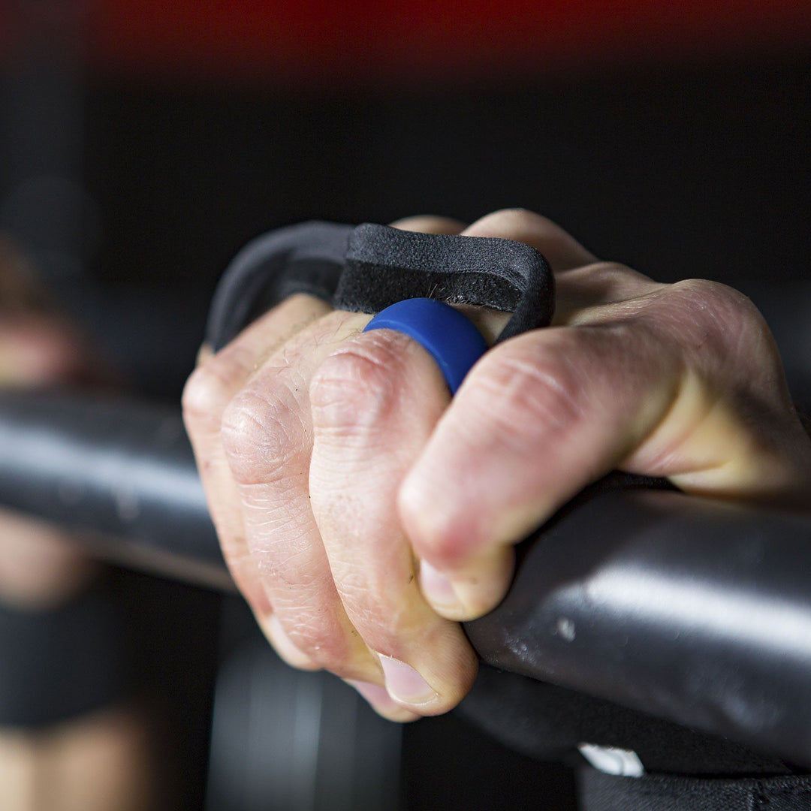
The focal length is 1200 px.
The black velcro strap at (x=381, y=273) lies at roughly 25 cm from the camera.
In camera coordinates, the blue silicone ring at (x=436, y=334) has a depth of 22 cm.
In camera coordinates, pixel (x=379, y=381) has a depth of 22 cm.
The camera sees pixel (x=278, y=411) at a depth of 25 cm.
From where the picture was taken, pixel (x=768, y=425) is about 23 cm away.
